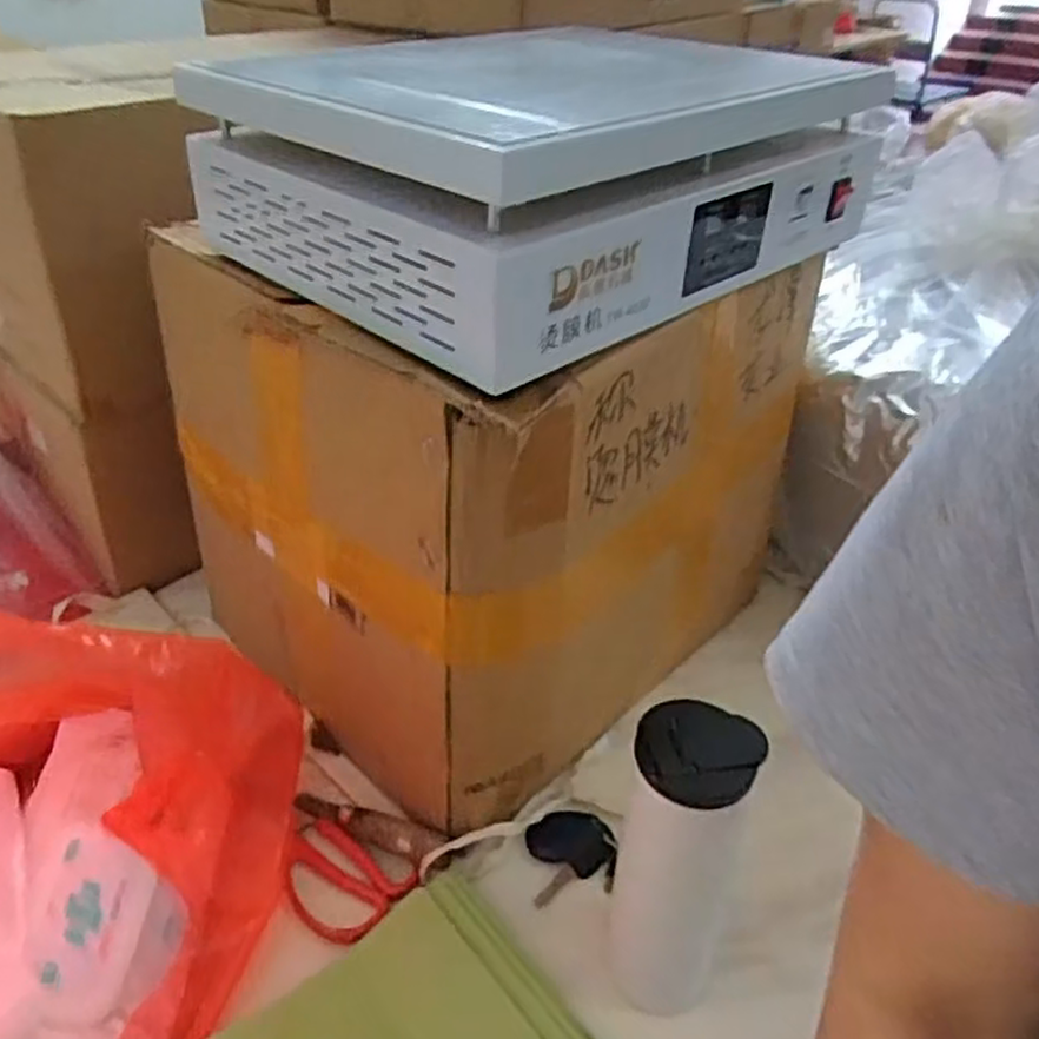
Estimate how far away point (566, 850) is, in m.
0.657
